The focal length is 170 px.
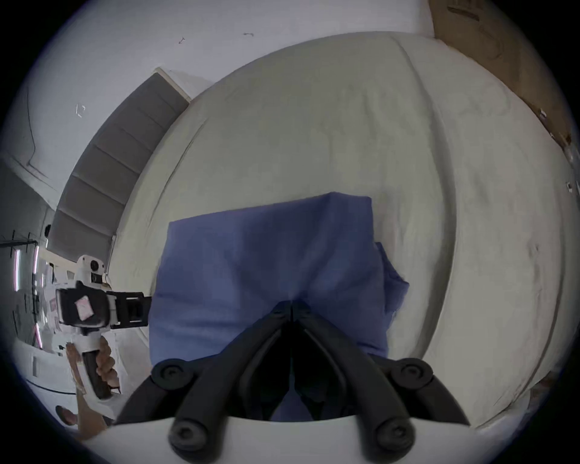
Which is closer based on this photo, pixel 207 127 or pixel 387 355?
pixel 387 355

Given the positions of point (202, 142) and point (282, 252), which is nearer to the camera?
point (282, 252)

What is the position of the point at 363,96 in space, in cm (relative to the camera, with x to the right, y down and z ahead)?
(10.1, -18.6, 17.3)

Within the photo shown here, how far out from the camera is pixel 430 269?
92 mm

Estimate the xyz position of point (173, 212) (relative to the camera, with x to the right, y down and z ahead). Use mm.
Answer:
(-200, -34, 251)

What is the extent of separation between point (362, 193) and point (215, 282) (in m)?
0.161

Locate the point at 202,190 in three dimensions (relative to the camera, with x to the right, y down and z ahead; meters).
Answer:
(-0.131, -0.063, 0.231)

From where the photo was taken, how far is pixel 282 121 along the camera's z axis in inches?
8.40

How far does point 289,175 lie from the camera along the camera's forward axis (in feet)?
0.555

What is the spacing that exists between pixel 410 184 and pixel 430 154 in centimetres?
4.6

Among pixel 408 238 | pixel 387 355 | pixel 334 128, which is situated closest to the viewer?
pixel 387 355

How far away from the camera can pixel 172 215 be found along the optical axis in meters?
0.250

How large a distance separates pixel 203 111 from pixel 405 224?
657 mm

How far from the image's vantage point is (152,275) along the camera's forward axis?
0.727 ft

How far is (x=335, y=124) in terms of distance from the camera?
17.1cm

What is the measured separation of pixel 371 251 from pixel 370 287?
0.081ft

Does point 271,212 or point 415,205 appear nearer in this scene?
point 415,205

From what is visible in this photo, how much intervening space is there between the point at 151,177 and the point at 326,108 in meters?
0.560

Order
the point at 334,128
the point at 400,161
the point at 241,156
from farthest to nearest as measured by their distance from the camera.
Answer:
the point at 241,156 > the point at 334,128 > the point at 400,161

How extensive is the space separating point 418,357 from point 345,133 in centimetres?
21.3

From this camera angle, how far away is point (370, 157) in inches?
5.49

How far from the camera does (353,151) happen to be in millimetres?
149

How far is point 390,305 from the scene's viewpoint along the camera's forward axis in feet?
0.316
